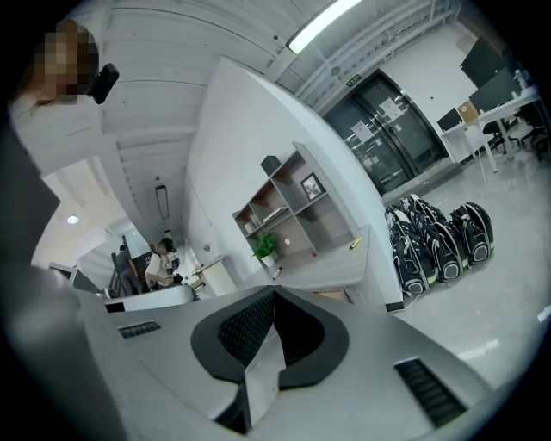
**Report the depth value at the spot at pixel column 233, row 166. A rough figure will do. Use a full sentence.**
In camera coordinates, the spot at pixel column 233, row 166 has a depth of 1.2 meters.

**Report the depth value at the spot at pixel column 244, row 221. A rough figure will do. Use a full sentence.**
In camera coordinates, the spot at pixel column 244, row 221 has a depth of 1.3 meters.

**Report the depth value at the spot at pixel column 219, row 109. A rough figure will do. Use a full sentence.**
In camera coordinates, the spot at pixel column 219, row 109 has a depth of 1.1 meters.

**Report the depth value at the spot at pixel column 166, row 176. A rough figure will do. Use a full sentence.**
In camera coordinates, the spot at pixel column 166, row 176 has a depth of 2.0 meters.

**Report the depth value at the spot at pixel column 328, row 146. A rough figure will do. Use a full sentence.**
In camera coordinates, the spot at pixel column 328, row 146 has a depth of 0.8 meters.

